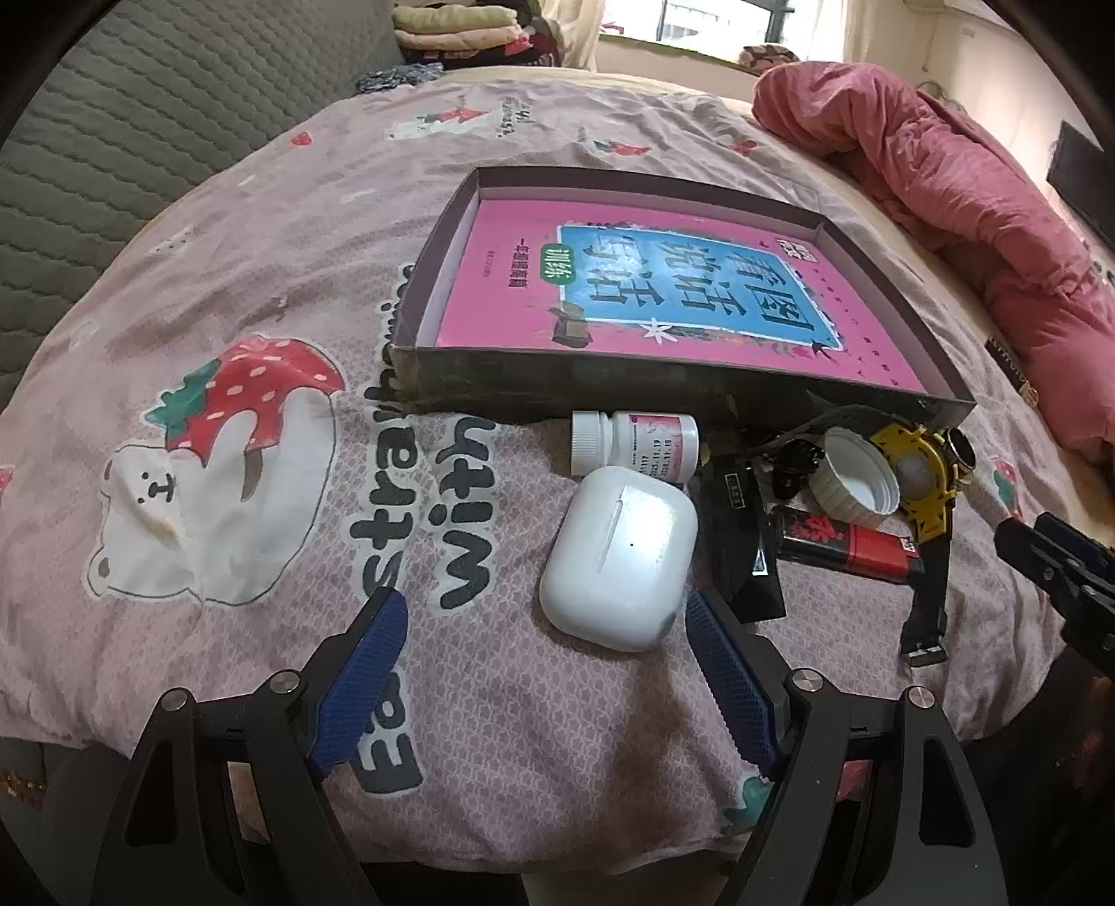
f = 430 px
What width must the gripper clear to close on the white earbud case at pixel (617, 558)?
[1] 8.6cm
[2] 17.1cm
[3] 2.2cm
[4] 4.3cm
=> [4] 4.3cm
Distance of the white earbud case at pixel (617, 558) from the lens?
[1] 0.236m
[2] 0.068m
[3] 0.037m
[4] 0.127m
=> [4] 0.127m
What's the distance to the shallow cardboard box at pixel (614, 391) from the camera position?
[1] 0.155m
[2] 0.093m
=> [1] 0.155m
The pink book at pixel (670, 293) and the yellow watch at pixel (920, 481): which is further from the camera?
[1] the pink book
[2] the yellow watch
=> [1] the pink book
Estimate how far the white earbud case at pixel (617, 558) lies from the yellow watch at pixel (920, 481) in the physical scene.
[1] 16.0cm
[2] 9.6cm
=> [1] 16.0cm
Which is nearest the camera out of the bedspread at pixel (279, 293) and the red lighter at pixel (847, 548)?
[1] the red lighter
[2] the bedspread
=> [1] the red lighter
